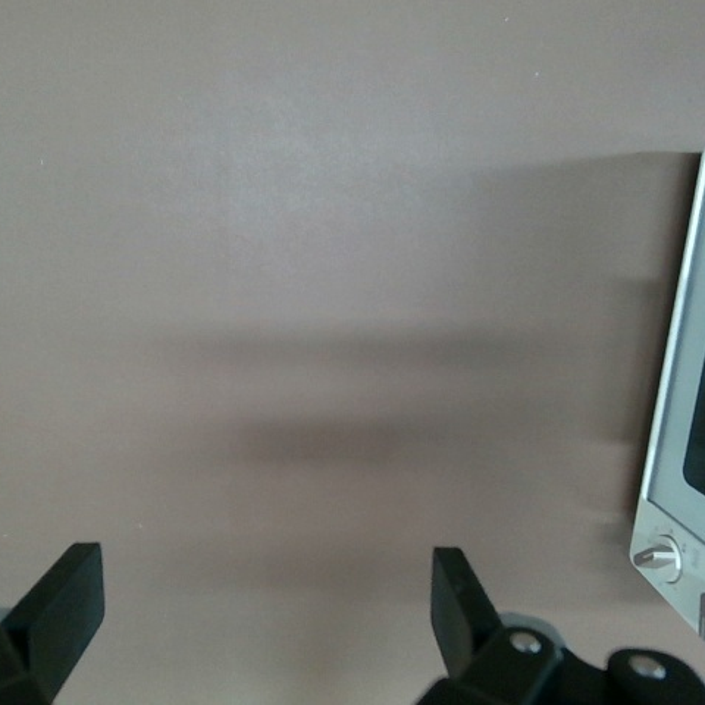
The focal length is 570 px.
sideways offset of the round knob located at (x=658, y=558) from fingertips (mm): right: 284
gripper advance to level with the round knob located at (x=658, y=558) (mm): 278
Cam-frame fingertip up/down to face the round knob located at (x=658, y=558): down
